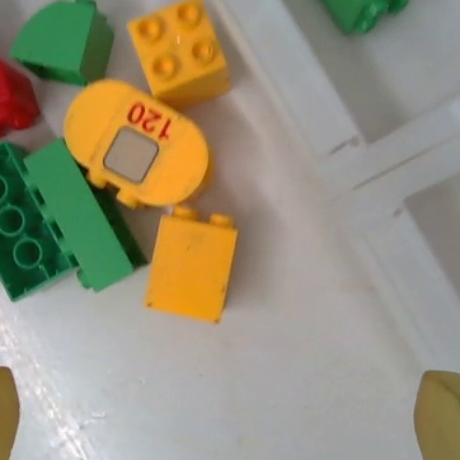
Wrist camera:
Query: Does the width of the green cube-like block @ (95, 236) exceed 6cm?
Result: no
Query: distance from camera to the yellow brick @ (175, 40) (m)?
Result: 0.196
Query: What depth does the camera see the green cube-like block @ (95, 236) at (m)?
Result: 0.204
